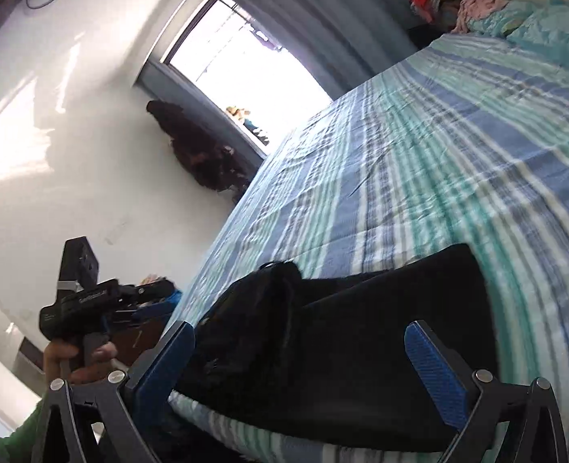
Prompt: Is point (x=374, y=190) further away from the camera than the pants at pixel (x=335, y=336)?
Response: Yep

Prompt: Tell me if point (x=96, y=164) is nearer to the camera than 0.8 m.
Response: Nope

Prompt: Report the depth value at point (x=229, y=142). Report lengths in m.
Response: Close to 2.795 m.

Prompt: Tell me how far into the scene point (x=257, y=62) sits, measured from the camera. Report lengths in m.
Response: About 2.679 m.

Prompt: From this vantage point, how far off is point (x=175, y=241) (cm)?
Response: 223.2 cm from the camera.

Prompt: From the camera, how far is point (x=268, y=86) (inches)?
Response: Approximately 113.4 in.

